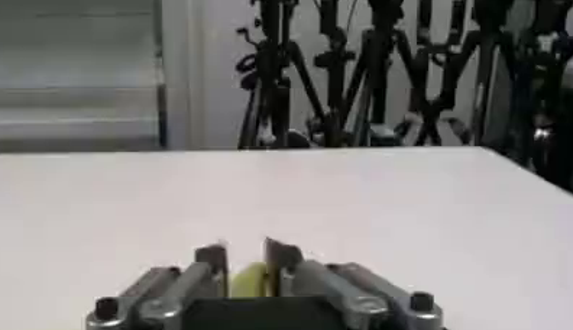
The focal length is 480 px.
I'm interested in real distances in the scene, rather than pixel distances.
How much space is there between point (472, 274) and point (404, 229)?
0.249 feet

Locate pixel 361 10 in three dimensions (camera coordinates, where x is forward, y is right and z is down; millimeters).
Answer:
(1357, 204, -430)

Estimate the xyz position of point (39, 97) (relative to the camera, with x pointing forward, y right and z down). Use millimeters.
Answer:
(1212, -658, -179)

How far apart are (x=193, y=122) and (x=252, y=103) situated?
42.0cm

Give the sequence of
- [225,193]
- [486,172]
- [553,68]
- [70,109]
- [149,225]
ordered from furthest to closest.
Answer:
1. [553,68]
2. [70,109]
3. [486,172]
4. [225,193]
5. [149,225]

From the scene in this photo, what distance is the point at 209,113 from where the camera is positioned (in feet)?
5.115

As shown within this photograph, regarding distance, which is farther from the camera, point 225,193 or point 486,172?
point 486,172

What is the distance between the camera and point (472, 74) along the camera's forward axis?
1.559 metres

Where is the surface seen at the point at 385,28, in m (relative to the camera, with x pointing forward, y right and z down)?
(1.177, 0.235, -0.329)

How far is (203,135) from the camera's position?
157.5 centimetres

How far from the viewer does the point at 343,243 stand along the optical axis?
38.8 cm

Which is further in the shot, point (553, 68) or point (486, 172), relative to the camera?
point (553, 68)

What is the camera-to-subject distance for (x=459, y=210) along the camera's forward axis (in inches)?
18.03

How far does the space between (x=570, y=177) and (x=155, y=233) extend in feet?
3.762

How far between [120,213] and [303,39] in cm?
119.5

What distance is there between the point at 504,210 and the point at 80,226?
15.04 inches

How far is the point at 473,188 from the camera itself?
1.679ft

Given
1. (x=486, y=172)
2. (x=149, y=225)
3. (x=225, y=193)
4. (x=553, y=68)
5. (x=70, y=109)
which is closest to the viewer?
(x=149, y=225)

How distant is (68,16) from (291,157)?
998 mm

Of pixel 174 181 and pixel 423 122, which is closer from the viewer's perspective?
pixel 174 181

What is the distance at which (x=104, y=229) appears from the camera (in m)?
0.399

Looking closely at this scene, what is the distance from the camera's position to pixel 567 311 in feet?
1.028

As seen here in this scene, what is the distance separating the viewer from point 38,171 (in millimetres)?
532
